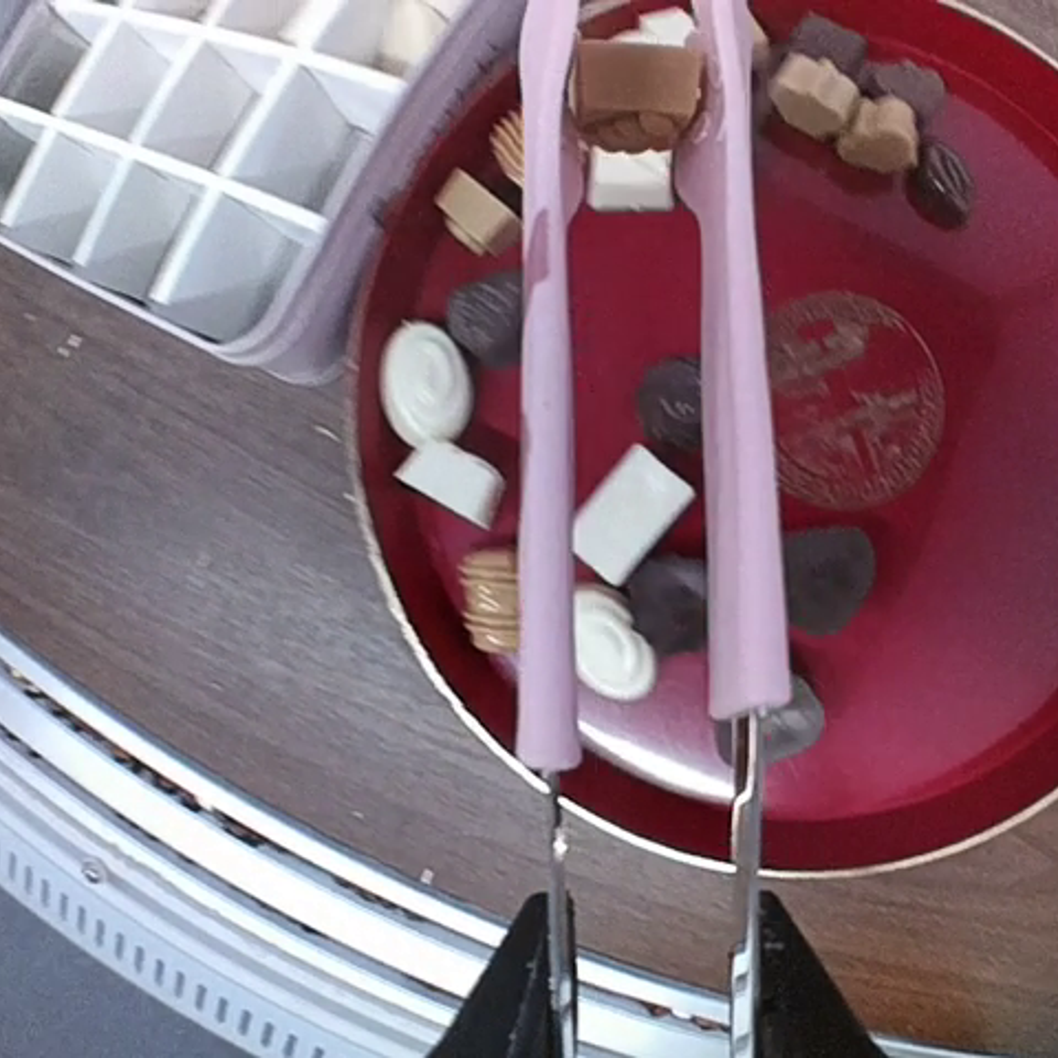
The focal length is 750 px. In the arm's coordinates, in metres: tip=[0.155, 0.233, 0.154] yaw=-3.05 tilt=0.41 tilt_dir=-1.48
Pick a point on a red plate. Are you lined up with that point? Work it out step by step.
Red plate: at (1006, 391)
Spot straight below the gripper: (652, 693)
Offset right in the picture ≈ 0.123 m
Offset up in the picture ≈ 0.096 m
Picture right, in the arm's axes = (cos(yaw), sin(yaw)) = (cos(-3.05), sin(-3.05)) = (-0.996, -0.091)
Picture up, in the arm's axes = (-sin(yaw), cos(yaw)) = (0.091, -0.996)
Move = offset right × picture right + offset up × picture up = 0.123 × (-0.996, -0.091) + 0.096 × (0.091, -0.996) = (-0.114, -0.107) m
Goal = tip + move = (0.155, 0.233) + (-0.114, -0.107) = (0.041, 0.126) m
Length of the move = √((-0.114)² + (-0.107)²) = 0.156 m
Lined up (within 0.02 m)? 0.156 ≥ 0.02, so no
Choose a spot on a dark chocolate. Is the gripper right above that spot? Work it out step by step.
Dark chocolate: at (829, 563)
Spot straight below the gripper: (652, 693)
Offset right in the picture ≈ 0.052 m
Offset up in the picture ≈ 0.041 m
Picture right, in the arm's axes = (cos(yaw), sin(yaw)) = (cos(-3.05), sin(-3.05)) = (-0.996, -0.091)
Picture up, in the arm's axes = (-sin(yaw), cos(yaw)) = (0.091, -0.996)
Move = offset right × picture right + offset up × picture up = 0.052 × (-0.996, -0.091) + 0.041 × (0.091, -0.996) = (-0.048, -0.046) m
Goal = tip + move = (0.155, 0.233) + (-0.048, -0.046) = (0.107, 0.187) m
Length of the move = √((-0.048)² + (-0.046)²) = 0.066 m
Lined up (within 0.02 m)? 0.066 ≥ 0.02, so no
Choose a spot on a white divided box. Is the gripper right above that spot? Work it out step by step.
White divided box: at (168, 148)
Spot straight below the gripper: (652, 693)
Offset right in the picture ≈ -0.155 m
Offset up in the picture ≈ 0.182 m
Picture right, in the arm's axes = (cos(yaw), sin(yaw)) = (cos(-3.05), sin(-3.05)) = (-0.996, -0.091)
Picture up, in the arm's axes = (-sin(yaw), cos(yaw)) = (0.091, -0.996)
Move = offset right × picture right + offset up × picture up = -0.155 × (-0.996, -0.091) + 0.182 × (0.091, -0.996) = (0.171, -0.167) m
Goal = tip + move = (0.155, 0.233) + (0.171, -0.167) = (0.326, 0.066) m
Length of the move = √(0.171² + (-0.167)²) = 0.239 m
Lined up (within 0.02 m)? 0.239 ≥ 0.02, so no
